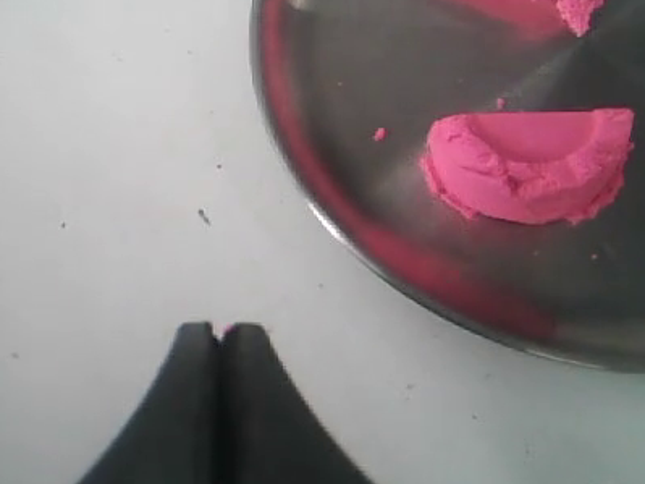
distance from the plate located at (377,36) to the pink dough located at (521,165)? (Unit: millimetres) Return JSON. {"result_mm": 86}
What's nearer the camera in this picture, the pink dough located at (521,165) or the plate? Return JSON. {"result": "pink dough"}
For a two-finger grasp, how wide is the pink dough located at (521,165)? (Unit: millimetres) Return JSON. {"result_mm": 39}
